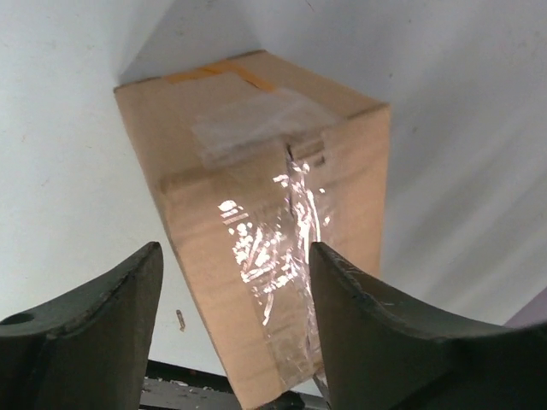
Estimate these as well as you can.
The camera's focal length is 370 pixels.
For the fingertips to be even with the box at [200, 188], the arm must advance 6 mm.
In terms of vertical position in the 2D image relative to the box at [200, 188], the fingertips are further down.
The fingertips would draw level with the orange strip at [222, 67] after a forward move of 119 mm.
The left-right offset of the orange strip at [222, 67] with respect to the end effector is 8 mm left.
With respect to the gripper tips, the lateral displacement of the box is 12 mm left.
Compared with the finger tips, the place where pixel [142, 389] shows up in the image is lower.
